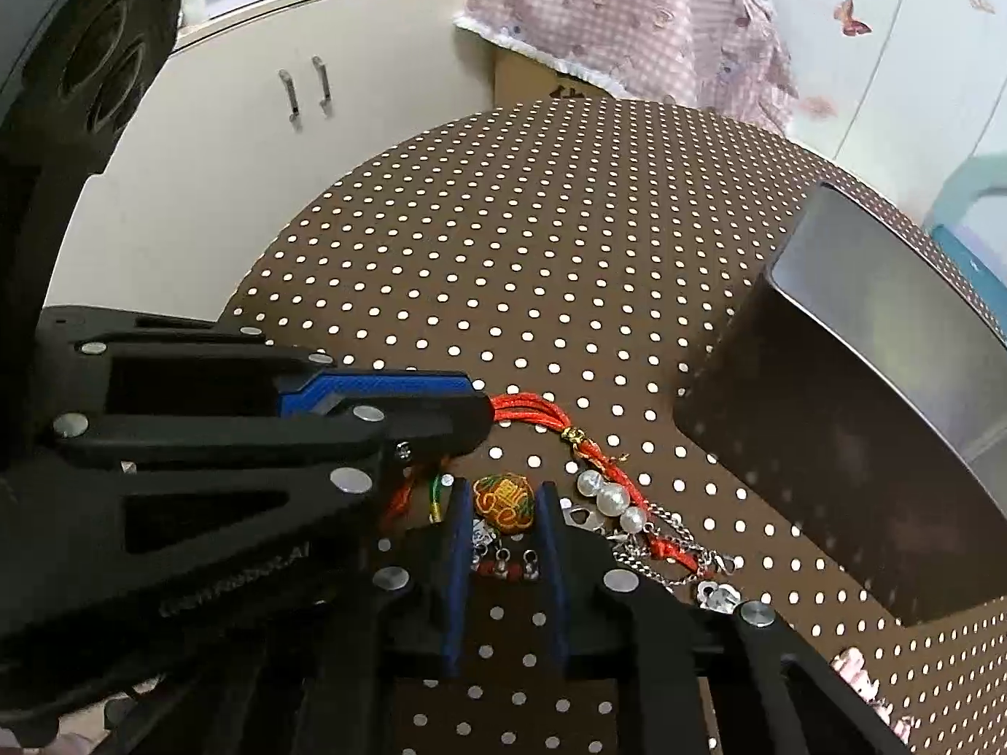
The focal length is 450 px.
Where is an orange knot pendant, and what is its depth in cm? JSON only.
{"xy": [504, 501], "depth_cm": 12.0}
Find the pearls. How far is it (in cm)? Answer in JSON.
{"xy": [606, 496], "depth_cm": 12.6}
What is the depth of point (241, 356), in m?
0.099
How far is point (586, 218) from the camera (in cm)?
20.5
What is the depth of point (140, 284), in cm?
57.6
